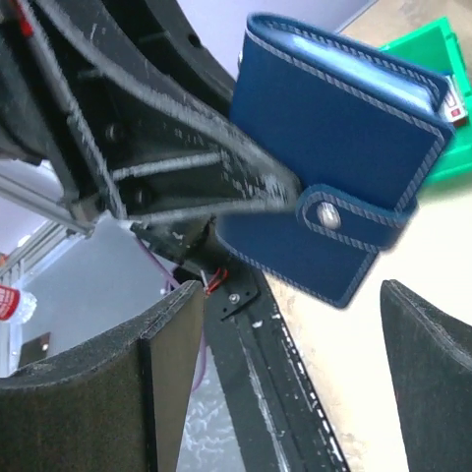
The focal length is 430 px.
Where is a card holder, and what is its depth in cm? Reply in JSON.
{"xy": [335, 105], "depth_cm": 13.9}
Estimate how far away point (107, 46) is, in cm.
15.0
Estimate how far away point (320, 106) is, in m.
0.142
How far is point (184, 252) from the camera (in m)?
0.523
